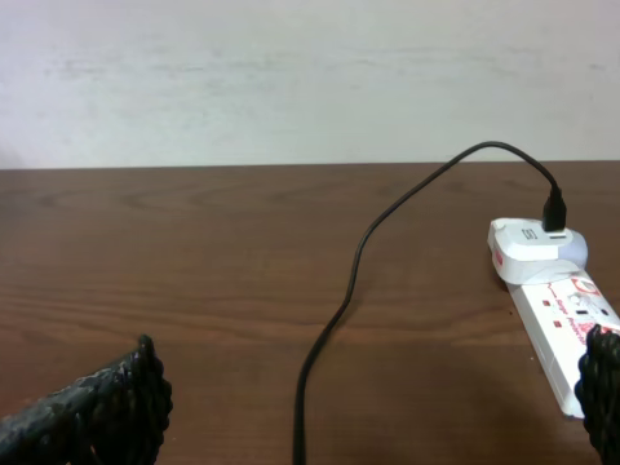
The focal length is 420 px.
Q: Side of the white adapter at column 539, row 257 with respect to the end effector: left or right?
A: Right.
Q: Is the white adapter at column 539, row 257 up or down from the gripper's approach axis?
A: Down.
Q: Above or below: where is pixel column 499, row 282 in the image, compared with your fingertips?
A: Above.
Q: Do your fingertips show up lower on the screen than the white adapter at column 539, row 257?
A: Yes.
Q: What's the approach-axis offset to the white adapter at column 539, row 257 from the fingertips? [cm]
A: 21.3 cm.
